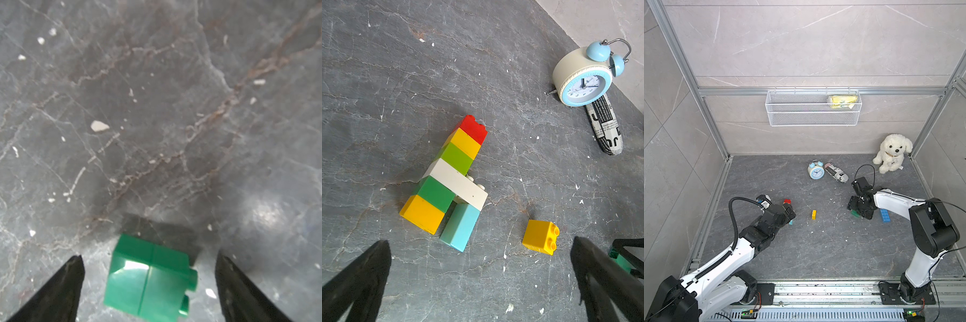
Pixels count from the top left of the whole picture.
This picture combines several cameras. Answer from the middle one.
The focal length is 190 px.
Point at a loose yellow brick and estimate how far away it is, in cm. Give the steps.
Location: (541, 236)
Edge pixels: (525, 231), (556, 240)
Apparent size = sqrt((556 - 525)^2 + (240 - 231)^2) = 32 px
Real size ≈ 3.9 cm
Depth = focal length * real size / apparent size = 190 * 3.9 / 32 = 23.2 cm
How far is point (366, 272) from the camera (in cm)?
7.7
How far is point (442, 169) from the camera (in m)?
0.185
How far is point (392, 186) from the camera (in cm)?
18.8
